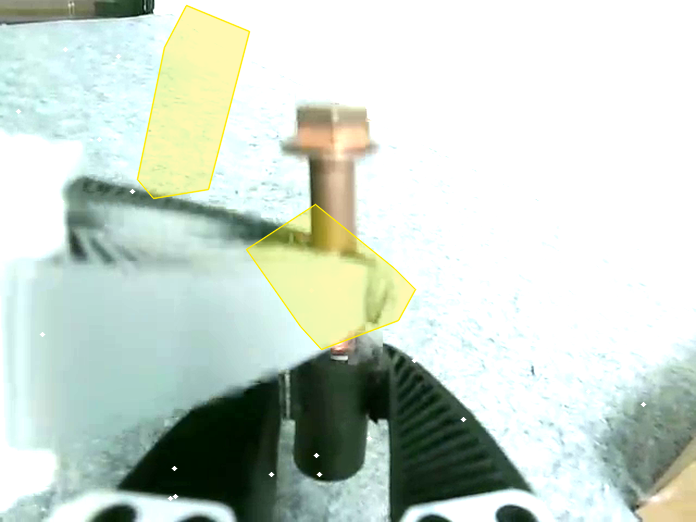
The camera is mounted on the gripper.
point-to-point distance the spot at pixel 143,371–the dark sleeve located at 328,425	6.6 cm
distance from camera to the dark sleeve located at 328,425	11.6 cm
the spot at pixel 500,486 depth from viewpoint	8.0 cm
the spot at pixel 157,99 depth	46.5 cm
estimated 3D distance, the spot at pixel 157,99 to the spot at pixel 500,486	48.0 cm
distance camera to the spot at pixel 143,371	5.8 cm
